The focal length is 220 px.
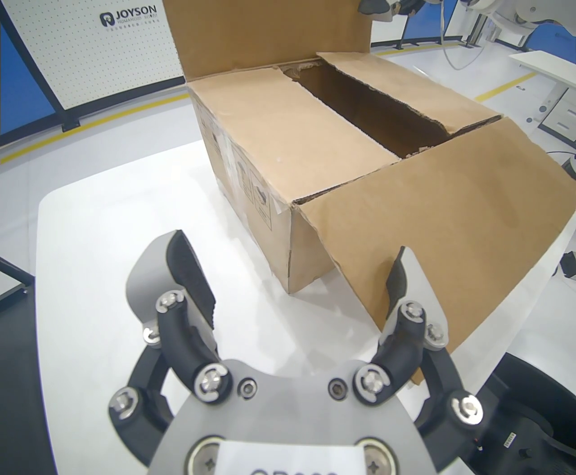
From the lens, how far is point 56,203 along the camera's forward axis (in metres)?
0.341

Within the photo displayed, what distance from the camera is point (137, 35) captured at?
147.2cm

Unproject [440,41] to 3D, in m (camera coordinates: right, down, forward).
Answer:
(2.693, -3.592, 3.568)

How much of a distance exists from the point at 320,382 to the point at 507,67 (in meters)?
5.768

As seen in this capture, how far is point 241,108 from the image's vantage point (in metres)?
0.213

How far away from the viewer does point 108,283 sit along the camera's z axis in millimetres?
268

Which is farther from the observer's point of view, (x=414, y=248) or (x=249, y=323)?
(x=249, y=323)

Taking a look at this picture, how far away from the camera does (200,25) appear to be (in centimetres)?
22.0

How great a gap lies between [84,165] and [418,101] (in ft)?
6.163

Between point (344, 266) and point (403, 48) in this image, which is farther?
point (403, 48)

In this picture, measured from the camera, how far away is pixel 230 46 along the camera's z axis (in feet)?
0.809

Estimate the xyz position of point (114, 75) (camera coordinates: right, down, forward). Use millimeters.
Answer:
(-1393, -1265, 1545)

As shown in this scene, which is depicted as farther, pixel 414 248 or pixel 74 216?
pixel 74 216

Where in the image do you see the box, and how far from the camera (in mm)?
[288,251], 186 mm

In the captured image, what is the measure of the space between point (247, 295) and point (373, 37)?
3.929 metres

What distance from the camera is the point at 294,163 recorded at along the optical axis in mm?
168

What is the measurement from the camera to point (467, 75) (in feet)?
9.011

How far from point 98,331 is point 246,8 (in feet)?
1.338
